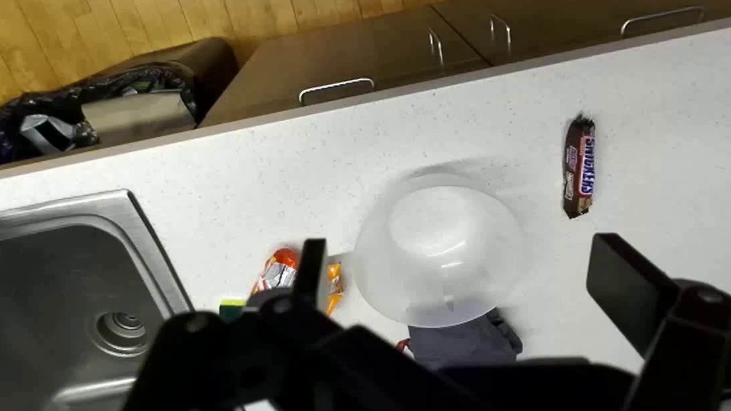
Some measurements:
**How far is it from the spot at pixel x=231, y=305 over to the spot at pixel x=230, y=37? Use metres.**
0.923

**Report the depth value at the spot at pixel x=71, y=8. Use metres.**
1.301

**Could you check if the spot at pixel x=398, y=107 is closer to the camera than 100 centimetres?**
yes

